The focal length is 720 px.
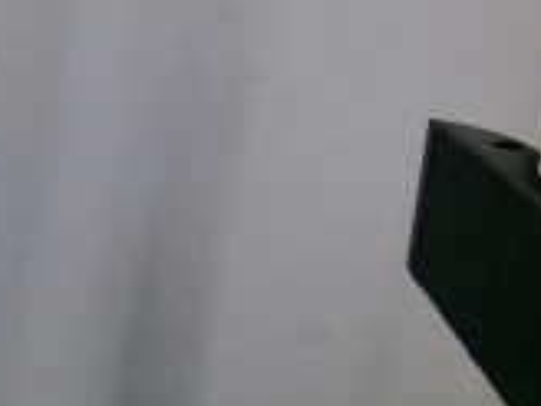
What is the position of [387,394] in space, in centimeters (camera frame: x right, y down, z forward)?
(3.4, 5.8, 23.6)

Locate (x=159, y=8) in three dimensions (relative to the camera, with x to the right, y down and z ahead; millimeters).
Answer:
(-32, -57, 205)

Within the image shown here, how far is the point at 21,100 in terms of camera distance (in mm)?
204

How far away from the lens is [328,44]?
21.5 cm

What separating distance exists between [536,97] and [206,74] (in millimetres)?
96

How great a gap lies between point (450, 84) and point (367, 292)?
66mm

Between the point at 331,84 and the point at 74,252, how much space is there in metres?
0.092

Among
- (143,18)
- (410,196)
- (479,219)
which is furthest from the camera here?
(410,196)

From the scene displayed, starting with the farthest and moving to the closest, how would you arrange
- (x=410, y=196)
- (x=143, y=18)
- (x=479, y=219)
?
(x=410, y=196), (x=143, y=18), (x=479, y=219)

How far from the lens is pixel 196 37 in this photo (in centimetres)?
20.8

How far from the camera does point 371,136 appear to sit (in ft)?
0.725

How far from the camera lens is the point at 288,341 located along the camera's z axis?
22.8 centimetres

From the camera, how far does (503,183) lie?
0.096 metres

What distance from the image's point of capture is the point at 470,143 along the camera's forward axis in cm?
10.5

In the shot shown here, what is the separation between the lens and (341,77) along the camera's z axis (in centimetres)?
21.7

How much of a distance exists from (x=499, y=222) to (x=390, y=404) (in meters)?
0.152

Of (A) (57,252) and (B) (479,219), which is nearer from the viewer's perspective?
(B) (479,219)

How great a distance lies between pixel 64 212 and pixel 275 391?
0.280 ft

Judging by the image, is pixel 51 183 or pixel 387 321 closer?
pixel 51 183

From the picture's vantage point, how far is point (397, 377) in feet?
0.771

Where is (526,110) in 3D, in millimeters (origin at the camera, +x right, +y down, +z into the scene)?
(73, -28, 226)

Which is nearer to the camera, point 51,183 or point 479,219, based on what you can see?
point 479,219

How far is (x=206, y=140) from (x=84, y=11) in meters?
0.053
